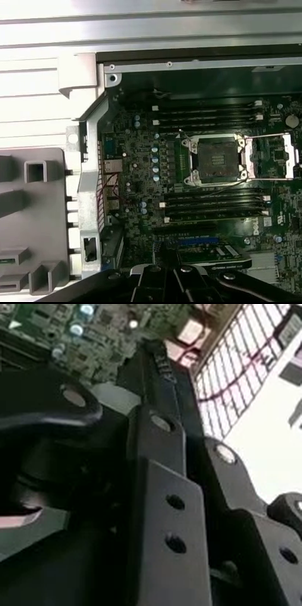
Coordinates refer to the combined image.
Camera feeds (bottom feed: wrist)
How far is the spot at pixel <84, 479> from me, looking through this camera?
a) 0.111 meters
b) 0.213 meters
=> a)
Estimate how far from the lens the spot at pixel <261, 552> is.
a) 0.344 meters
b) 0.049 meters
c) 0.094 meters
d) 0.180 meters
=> c)
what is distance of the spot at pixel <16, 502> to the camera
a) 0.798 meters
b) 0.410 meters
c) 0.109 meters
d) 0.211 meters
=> c)
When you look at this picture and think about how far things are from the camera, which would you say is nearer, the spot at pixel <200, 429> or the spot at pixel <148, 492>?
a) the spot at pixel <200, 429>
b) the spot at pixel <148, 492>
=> b)
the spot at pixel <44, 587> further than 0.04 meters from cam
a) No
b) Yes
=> b)
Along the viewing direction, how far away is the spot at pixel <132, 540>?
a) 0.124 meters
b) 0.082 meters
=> b)
